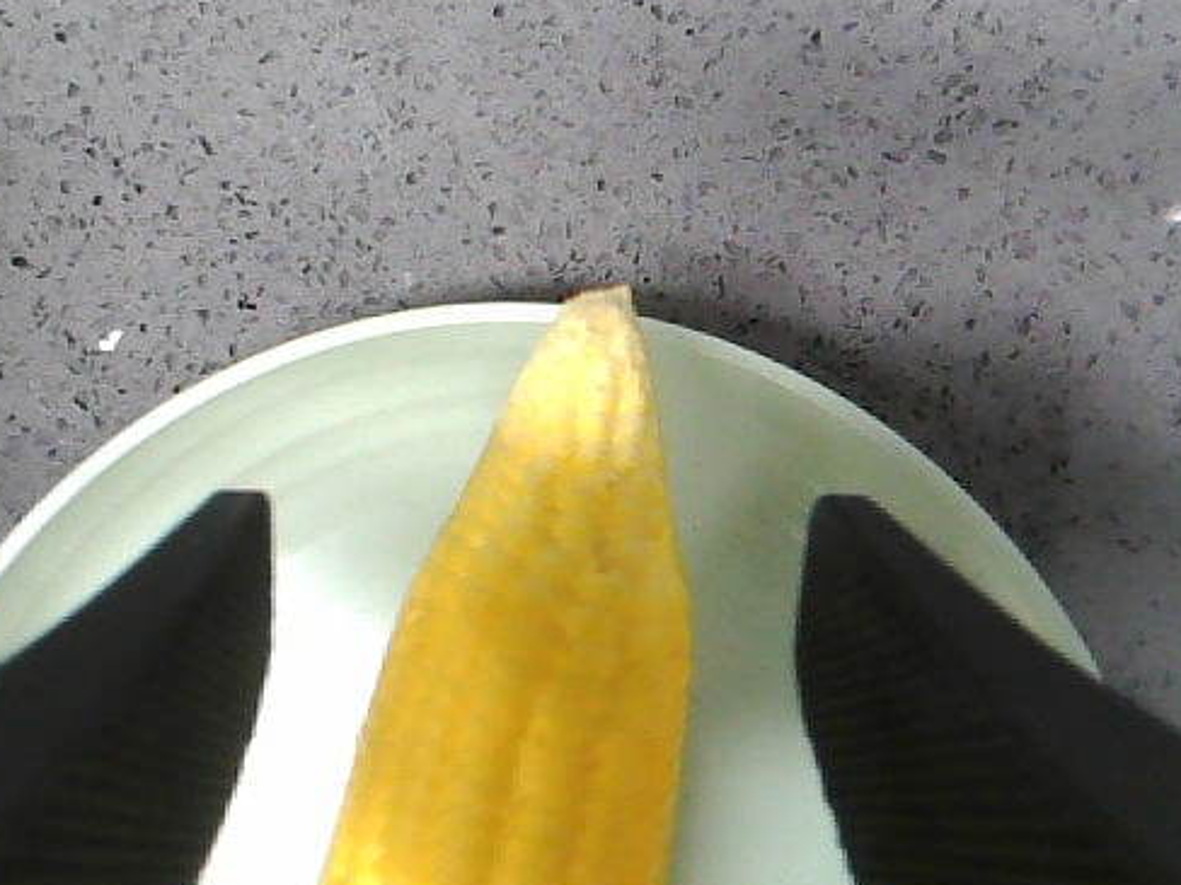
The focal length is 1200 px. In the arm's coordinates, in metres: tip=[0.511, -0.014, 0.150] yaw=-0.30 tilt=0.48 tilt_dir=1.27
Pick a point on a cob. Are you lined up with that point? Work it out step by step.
Cob: pixel (550, 661)
Spot straight below the gripper: (542, 553)
Offset right in the image ≈ 0.002 m
Offset up in the image ≈ -0.012 m
Image right, in the arm's axes = (cos(yaw), sin(yaw)) = (cos(-0.30), sin(-0.30)) = (0.955, -0.296)
Image up, in the arm's axes = (-sin(yaw), cos(yaw)) = (0.296, 0.955)
Move = offset right × image right + offset up × image up = 0.002 × (0.955, -0.296) + (-0.012) × (0.296, 0.955) = (-0.002, -0.012) m
New position = tip + move = (0.511, -0.014) + (-0.002, -0.012) = (0.509, -0.026) m
Length of the move = √((-0.002)² + (-0.012)²) = 0.012 m
Lined up (within 0.02 m)? 0.012 < 0.02, so yes
